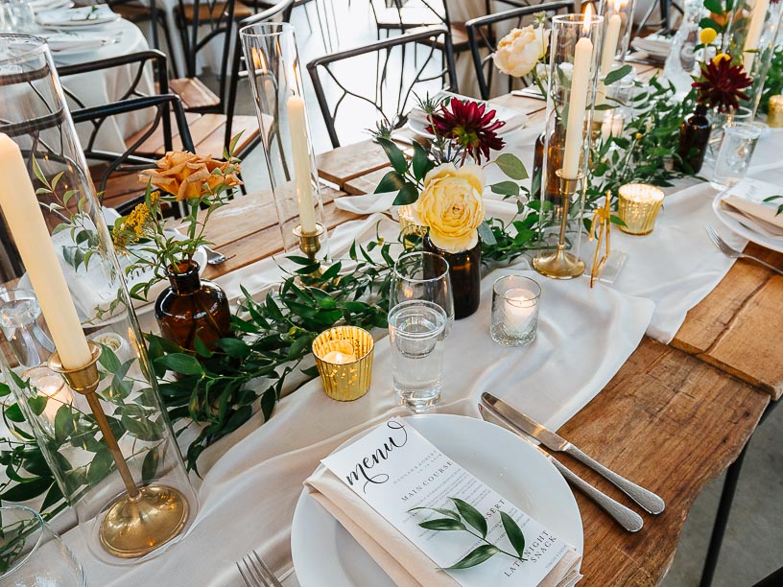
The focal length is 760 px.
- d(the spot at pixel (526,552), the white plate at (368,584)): 12.7 cm
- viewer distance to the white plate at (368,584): 59.8 cm
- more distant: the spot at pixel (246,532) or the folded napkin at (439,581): the spot at pixel (246,532)
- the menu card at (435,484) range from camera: 64.0 cm
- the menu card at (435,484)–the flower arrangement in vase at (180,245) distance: 34.4 cm
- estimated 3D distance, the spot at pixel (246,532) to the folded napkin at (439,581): 19.3 cm
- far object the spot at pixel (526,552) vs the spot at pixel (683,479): the spot at pixel (683,479)
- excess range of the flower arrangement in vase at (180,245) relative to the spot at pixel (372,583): 14.7 cm
